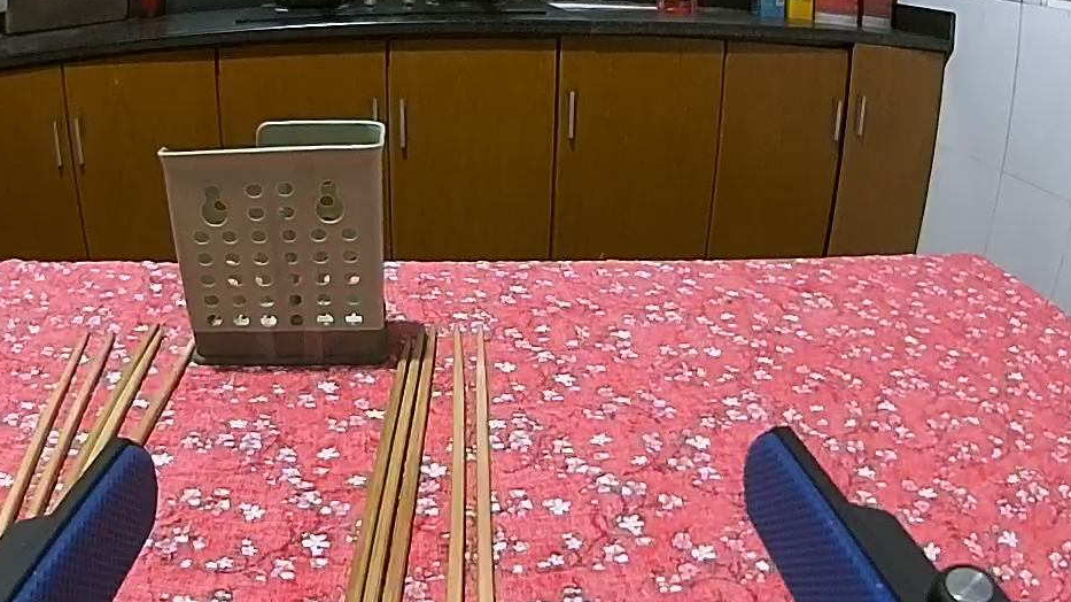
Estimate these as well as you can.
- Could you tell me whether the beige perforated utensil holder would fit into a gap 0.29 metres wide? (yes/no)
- Yes
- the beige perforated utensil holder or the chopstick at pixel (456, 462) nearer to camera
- The chopstick
